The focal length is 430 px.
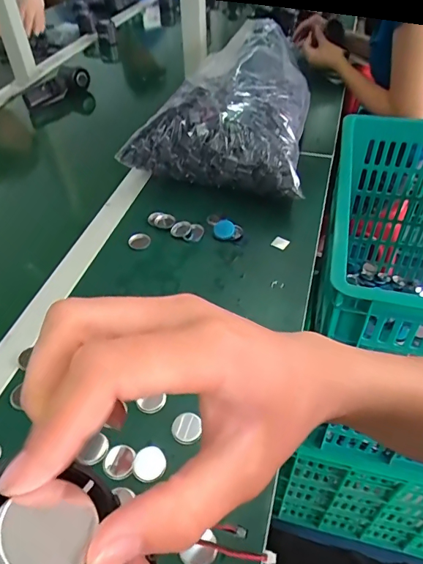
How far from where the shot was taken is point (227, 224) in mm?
624

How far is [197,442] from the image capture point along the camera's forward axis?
0.516ft

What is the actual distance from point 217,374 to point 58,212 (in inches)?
56.01

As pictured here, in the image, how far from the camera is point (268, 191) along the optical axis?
2.132ft

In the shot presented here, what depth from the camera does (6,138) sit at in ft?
4.458

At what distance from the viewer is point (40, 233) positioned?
1.448 m

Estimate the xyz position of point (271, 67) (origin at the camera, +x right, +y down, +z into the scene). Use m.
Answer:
(0.114, -0.406, 0.806)

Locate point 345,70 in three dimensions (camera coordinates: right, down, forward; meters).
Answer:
(0.317, -0.501, 1.011)

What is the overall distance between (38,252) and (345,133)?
1.080 meters

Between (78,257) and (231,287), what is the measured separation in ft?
0.728

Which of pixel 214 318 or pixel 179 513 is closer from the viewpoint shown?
pixel 179 513

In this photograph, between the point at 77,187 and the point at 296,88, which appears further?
the point at 77,187

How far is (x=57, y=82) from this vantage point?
102.4 centimetres

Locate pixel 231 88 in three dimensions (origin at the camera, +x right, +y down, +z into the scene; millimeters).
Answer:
(33, -322, 708)

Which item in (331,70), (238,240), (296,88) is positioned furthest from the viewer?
(331,70)

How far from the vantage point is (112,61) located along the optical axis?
4.579 ft

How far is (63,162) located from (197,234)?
73.1cm

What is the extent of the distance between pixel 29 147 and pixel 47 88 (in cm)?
45.9

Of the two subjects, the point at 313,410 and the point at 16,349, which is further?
the point at 16,349

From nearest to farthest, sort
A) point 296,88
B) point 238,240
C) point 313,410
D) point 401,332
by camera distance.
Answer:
point 313,410 < point 401,332 < point 238,240 < point 296,88

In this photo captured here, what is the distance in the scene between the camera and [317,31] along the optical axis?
1135mm

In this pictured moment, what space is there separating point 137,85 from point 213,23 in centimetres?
61.9

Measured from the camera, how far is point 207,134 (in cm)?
63.4
